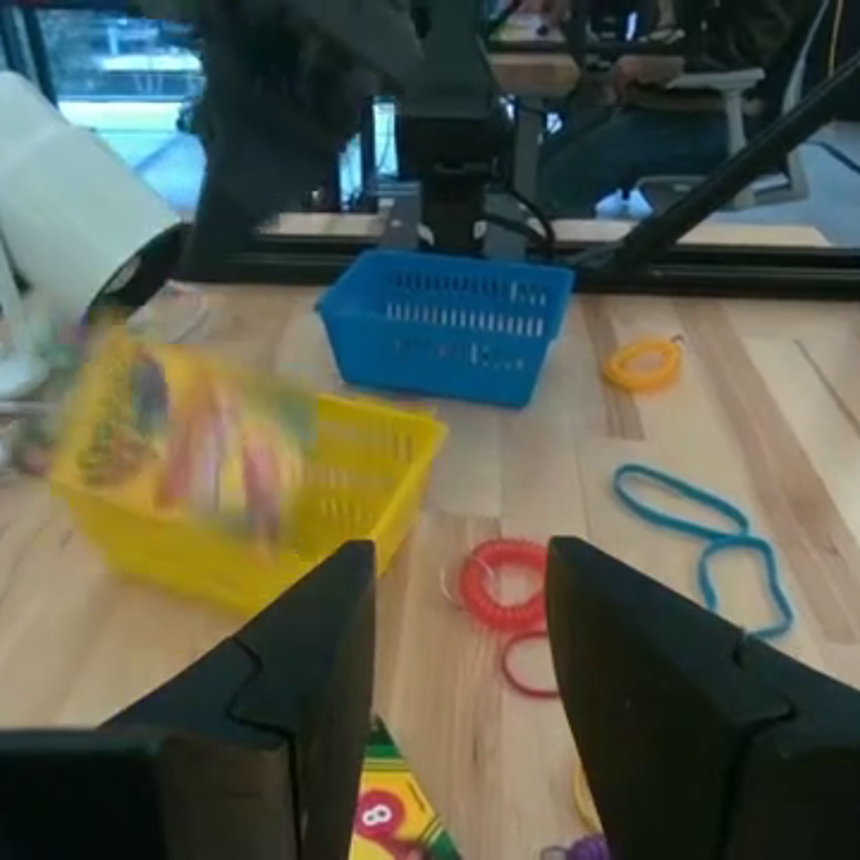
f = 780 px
Quick question: if the gripper goes left, does it move away from the yellow bin at pixel (376, 450)?
[A] Yes [B] No
[B]
What should the robot do to move the yellow bin at pixel (376, 450) to where the blue bin at pixel (412, 323) is? Give the distances along the camera's left/right, up/down and forward/back.
[A] right: 1 inch, up: 3 inches and forward: 3 inches [B] right: 1 inch, down: 3 inches and forward: 3 inches
[A]
